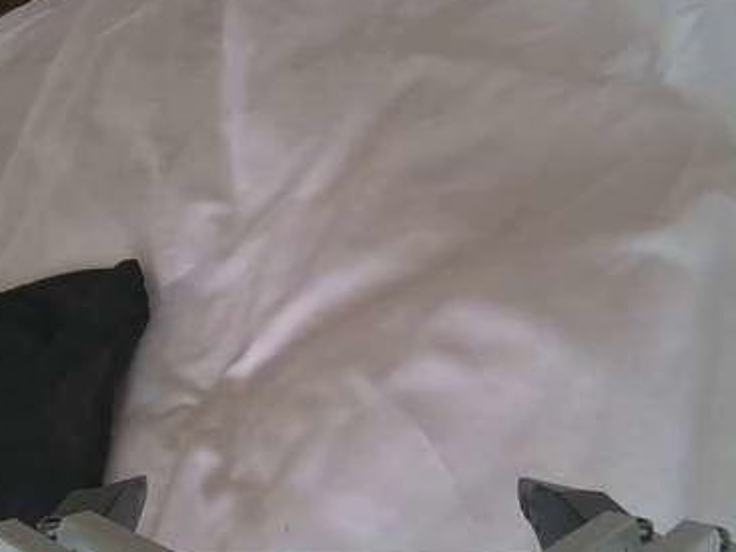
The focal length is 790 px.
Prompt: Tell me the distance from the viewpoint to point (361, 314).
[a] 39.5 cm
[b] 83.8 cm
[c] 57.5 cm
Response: a

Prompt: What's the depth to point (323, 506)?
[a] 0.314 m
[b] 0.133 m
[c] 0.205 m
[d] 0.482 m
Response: a

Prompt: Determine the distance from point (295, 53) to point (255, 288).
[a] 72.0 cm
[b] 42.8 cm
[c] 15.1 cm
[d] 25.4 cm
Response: d

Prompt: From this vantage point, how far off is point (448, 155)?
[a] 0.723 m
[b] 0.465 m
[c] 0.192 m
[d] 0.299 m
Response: b

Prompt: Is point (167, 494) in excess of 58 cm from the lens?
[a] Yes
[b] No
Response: b

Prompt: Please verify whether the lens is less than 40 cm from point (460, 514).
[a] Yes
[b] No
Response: a

